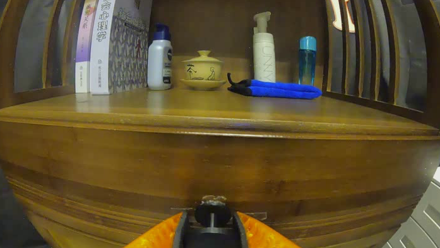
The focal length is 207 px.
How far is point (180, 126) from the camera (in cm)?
13.9
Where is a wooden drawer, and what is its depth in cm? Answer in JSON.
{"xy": [103, 180], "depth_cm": 14.7}
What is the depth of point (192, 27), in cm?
42.2
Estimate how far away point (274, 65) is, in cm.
37.2
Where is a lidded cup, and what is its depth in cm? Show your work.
Pixel: (202, 66)
Endpoints: (184, 70), (221, 70)
Apparent span = 221 - 184 = 37 px
Physical span: about 6.5 cm
Depth = focal length * physical span / apparent span = 207 * 6.5 / 37 = 36.4 cm
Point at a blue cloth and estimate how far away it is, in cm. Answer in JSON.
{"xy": [276, 88], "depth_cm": 30.6}
